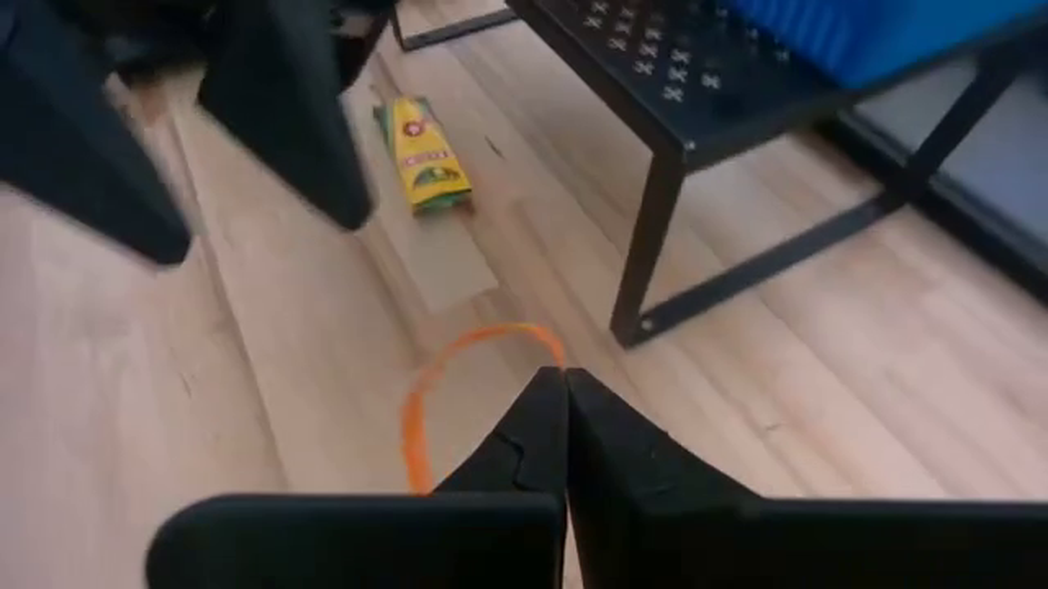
the yellow crayon box width estimate: 3.5 centimetres
